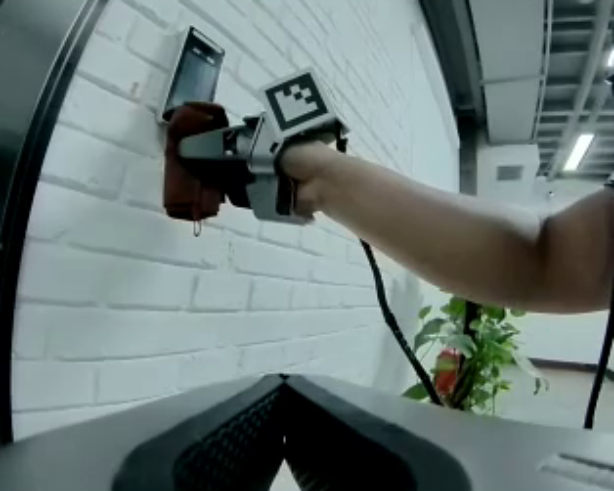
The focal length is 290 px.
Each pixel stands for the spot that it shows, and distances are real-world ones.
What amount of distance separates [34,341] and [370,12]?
137.5cm

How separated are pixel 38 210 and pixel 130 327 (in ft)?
0.59

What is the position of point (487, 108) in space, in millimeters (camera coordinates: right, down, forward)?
(2040, -1507, 2859)

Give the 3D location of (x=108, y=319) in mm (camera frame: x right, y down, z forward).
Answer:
(-239, 92, 308)

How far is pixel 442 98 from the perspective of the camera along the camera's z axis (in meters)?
2.21

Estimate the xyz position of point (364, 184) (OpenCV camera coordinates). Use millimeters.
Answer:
(57, -60, 286)

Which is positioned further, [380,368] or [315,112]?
[380,368]

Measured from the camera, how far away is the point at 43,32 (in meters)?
0.18

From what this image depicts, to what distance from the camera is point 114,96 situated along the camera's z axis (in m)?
0.29

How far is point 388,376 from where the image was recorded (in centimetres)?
133.8

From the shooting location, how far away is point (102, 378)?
0.30 meters

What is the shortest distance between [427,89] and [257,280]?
2016 mm

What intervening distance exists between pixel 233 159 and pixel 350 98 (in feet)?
2.15

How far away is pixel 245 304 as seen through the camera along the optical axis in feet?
1.68

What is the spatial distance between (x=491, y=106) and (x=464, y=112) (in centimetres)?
77.2

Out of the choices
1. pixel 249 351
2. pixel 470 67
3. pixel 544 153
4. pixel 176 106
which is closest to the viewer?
pixel 176 106

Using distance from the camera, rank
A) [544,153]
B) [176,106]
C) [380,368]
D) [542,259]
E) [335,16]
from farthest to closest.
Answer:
1. [544,153]
2. [380,368]
3. [335,16]
4. [176,106]
5. [542,259]

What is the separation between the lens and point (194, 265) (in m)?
0.41

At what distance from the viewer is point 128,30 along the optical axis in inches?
11.24

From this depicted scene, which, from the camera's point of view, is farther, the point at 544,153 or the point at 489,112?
the point at 544,153

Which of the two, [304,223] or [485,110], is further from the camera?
[485,110]

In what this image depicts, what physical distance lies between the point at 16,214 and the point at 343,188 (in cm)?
32.4

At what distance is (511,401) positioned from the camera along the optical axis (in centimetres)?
295.0
